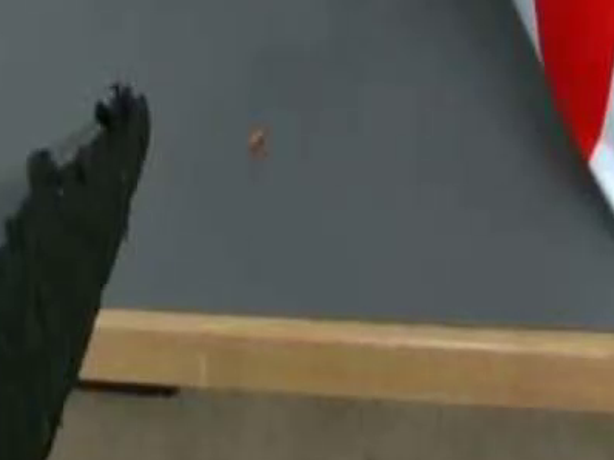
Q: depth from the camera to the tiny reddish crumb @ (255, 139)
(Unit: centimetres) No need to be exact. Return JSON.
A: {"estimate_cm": 39}
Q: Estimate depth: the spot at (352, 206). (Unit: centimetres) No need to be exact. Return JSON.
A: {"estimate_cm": 36}
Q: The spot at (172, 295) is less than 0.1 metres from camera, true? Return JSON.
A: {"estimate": false}
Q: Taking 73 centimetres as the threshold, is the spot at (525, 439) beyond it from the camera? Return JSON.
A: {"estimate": true}
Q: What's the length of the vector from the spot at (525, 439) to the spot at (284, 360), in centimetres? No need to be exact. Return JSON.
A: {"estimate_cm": 113}
